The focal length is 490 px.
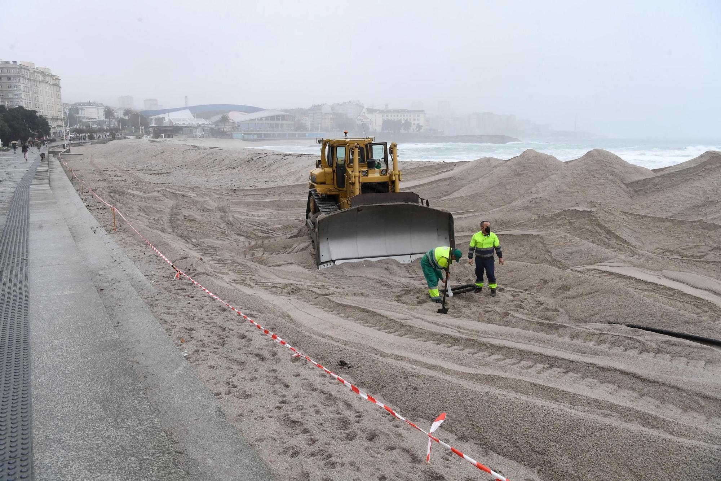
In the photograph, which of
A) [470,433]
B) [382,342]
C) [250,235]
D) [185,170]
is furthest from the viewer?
[185,170]

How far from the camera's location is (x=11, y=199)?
14789mm

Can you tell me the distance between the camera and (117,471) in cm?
315

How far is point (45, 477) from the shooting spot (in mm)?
3072

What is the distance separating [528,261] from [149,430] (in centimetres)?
780

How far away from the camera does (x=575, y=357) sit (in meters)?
5.44

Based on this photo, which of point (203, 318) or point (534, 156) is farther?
point (534, 156)

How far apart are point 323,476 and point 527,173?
1238cm

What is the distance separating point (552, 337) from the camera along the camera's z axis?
238 inches

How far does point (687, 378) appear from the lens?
488cm

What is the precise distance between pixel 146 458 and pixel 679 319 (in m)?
6.34

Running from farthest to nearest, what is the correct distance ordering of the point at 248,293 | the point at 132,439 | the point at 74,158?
the point at 74,158
the point at 248,293
the point at 132,439

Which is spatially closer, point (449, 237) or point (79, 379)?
point (79, 379)

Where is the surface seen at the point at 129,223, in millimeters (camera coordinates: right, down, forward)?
(-6149, -452, 13188)

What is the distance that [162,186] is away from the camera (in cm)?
2191

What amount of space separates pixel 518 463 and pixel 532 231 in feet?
25.1

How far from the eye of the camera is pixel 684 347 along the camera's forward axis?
5695 millimetres

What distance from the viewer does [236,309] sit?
6859mm

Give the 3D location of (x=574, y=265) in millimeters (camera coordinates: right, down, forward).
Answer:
(3949, 465, 9109)

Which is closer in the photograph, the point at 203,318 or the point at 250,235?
the point at 203,318

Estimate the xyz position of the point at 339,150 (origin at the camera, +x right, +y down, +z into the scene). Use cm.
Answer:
(-47, -195, 1073)

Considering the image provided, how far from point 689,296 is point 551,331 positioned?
260 centimetres

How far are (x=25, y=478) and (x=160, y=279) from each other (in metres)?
5.16
